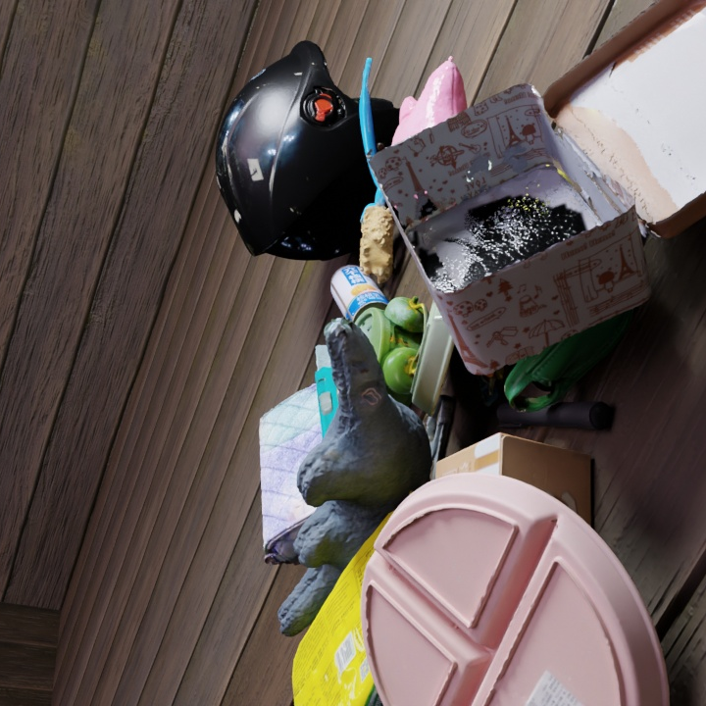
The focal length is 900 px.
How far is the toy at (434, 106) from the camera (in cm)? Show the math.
Opposite edges: (392, 142), (462, 78)
True span ≈ 9.9 cm
Apparent span = sqrt((462 - 392)^2 + (142 - 78)^2) = 95 px
Depth = focal length * true span / apparent span = 900 * 9.9 / 95 = 93.8 cm
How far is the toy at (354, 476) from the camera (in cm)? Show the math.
Opposite edges: (352, 323), (295, 635)
True span ≈ 27.9 cm
Apparent span = sqrt((352 - 295)^2 + (635 - 323)^2) = 317 px
Depth = focal length * true span / apparent span = 900 * 27.9 / 317 = 79.2 cm
